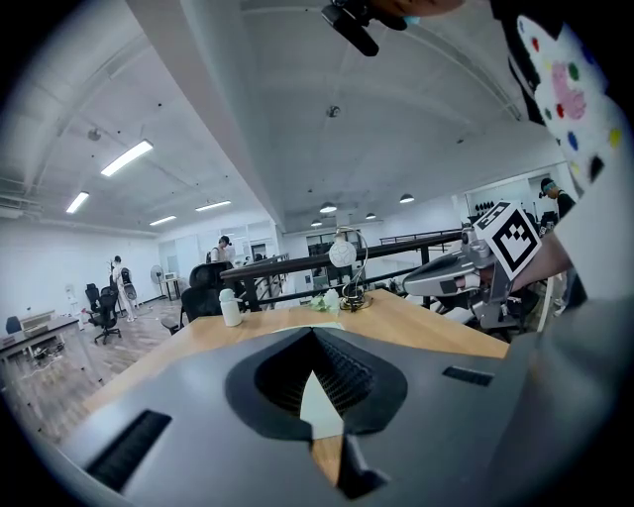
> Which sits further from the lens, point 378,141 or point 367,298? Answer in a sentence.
Between point 367,298 and point 378,141, the one lying at greater depth is point 378,141.
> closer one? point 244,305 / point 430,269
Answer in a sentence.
Point 244,305 and point 430,269 differ in depth, and the closer of them is point 430,269.
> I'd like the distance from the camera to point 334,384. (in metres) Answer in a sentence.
The distance from the camera to point 334,384 is 0.075 m.
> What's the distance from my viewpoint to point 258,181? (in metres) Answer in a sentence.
From the viewpoint of this photo, point 258,181 is 2.064 m away.
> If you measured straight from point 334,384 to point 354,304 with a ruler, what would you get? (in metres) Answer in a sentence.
Between point 334,384 and point 354,304, the distance is 0.672 m.
